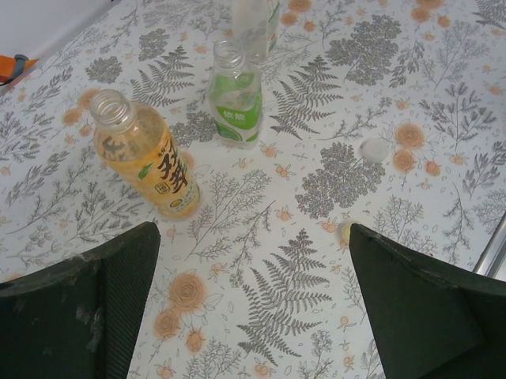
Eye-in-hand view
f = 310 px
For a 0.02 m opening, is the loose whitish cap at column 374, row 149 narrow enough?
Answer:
No.
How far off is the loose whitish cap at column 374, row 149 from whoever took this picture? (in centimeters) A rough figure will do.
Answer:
43 cm.
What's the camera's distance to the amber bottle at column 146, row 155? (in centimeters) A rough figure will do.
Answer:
25 cm.
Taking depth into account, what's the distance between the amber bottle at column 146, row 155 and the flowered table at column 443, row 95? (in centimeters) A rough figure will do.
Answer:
44 cm.
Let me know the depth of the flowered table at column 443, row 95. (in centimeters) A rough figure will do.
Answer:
46 cm.
